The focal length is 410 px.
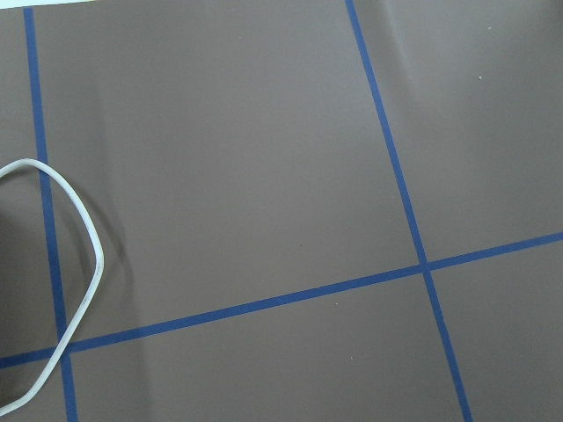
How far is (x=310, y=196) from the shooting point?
0.484 m

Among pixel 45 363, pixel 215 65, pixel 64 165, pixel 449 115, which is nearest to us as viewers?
pixel 45 363

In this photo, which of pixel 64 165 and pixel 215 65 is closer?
pixel 64 165

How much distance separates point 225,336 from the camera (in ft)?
1.436

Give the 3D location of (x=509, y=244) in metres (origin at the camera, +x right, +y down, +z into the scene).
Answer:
(0.284, 0.040, 0.507)

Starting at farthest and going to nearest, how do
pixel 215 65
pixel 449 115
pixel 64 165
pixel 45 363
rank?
1. pixel 449 115
2. pixel 215 65
3. pixel 64 165
4. pixel 45 363

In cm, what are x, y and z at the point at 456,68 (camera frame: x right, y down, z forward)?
(23.6, -19.5, 55.0)

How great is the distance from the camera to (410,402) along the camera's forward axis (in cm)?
45.1

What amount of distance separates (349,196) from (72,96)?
342mm

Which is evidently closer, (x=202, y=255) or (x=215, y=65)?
(x=202, y=255)

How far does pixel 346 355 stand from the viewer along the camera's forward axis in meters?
0.452

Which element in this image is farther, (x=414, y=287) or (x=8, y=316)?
(x=414, y=287)

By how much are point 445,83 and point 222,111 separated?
29.8cm

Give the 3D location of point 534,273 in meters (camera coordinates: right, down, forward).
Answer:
(0.313, 0.076, 0.504)

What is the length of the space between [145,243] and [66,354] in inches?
5.28

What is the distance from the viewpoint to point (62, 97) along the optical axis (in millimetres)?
466

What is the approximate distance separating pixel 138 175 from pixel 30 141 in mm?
123

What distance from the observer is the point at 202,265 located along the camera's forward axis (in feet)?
1.475

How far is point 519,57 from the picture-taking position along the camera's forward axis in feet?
1.869

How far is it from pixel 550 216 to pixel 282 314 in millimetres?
368

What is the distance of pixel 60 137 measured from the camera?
0.456m

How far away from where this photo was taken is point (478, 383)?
0.466 m

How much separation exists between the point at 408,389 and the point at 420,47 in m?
0.433
